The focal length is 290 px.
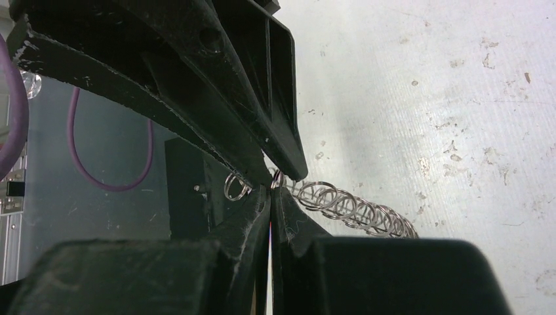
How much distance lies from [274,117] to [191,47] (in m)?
0.050

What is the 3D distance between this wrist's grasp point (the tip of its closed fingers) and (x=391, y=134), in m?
0.245

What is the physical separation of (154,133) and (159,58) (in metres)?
0.399

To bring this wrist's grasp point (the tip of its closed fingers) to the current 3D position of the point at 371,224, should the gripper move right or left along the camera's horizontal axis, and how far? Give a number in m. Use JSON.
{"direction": "right", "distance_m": 0.114}

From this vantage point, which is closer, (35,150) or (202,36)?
(202,36)

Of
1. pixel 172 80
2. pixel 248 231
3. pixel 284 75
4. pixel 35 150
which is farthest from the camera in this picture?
pixel 35 150

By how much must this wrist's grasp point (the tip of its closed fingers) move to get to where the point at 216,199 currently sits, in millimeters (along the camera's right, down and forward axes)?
(-84, 43, 266)

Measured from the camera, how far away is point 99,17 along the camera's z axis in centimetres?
10.1

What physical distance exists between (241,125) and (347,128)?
0.252 m

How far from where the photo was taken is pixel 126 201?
477 mm

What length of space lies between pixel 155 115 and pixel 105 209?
0.448m

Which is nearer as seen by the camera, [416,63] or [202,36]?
[202,36]

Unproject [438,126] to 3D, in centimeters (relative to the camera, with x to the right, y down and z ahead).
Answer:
(18.8, -3.5, 32.6)

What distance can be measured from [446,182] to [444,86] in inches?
4.45

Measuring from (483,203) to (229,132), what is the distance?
0.298 metres

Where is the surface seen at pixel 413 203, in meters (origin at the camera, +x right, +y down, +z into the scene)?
(0.156, 0.052, 0.322)

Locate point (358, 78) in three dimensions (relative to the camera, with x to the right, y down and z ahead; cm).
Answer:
(10.8, -10.2, 37.0)

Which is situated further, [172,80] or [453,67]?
[453,67]

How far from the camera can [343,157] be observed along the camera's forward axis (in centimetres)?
36.0

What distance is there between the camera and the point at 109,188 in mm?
496

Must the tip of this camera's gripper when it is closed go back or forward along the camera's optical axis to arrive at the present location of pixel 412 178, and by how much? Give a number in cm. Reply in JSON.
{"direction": "forward", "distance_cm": 17.8}

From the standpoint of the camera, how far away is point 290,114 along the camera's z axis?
0.152m

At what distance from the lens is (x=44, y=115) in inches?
23.76

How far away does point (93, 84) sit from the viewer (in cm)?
11.4

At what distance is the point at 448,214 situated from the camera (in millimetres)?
308

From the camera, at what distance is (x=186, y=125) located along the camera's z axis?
135 millimetres

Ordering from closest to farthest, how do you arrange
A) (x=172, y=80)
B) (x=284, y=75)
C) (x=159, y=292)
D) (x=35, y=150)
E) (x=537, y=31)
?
(x=159, y=292)
(x=172, y=80)
(x=284, y=75)
(x=537, y=31)
(x=35, y=150)
